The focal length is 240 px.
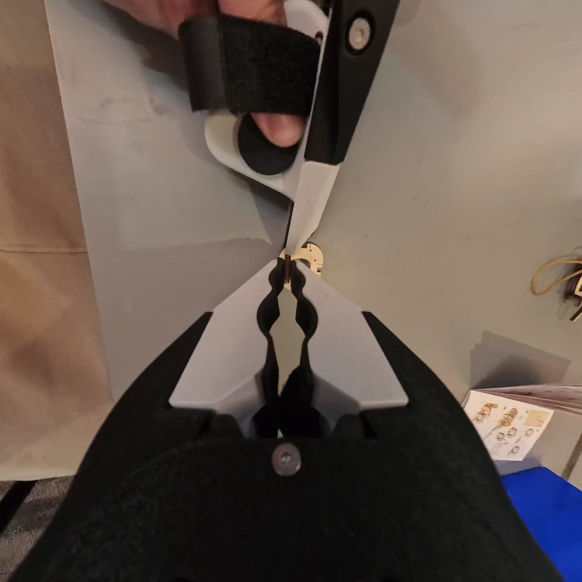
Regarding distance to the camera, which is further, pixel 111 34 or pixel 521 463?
pixel 521 463

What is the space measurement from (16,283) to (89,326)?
0.155 feet

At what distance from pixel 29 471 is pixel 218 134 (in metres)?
0.304

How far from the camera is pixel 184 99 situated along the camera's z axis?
12.7cm

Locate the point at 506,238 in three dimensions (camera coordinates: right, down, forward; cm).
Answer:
(19.0, -4.6, 21.5)

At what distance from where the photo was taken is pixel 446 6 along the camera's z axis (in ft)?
0.488

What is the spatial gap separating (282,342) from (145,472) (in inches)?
5.41

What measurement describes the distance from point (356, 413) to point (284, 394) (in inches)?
5.71

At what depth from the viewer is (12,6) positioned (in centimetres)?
10.4

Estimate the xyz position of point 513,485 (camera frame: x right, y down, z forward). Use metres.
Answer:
(0.292, 0.255, 0.320)

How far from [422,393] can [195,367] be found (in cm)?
6.5

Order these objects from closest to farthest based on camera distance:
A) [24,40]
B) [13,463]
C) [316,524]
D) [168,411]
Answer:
[316,524]
[168,411]
[24,40]
[13,463]

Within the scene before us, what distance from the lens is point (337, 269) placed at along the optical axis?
179mm

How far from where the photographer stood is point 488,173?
0.191 meters

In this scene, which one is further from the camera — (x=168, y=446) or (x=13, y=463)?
(x=13, y=463)

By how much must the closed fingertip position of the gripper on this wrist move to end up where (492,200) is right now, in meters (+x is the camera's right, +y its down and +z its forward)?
(0.165, -0.058, 0.046)

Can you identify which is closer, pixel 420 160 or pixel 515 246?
pixel 420 160

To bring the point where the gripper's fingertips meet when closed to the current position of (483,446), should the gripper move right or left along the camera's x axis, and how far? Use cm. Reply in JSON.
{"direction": "right", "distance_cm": 4.5}

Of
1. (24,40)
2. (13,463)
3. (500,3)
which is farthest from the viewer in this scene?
(13,463)

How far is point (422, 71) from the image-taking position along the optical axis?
0.511 ft

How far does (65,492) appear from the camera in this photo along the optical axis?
86.7 cm

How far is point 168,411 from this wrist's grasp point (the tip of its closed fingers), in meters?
0.105

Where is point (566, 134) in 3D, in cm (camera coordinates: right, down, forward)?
(22.5, -12.8, 20.0)

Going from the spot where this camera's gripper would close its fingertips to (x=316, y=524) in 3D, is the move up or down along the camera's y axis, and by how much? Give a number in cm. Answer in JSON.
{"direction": "down", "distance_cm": 5.5}

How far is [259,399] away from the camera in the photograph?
7.1 cm

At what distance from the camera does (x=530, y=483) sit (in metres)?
0.323

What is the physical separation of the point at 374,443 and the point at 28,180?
20.6 cm
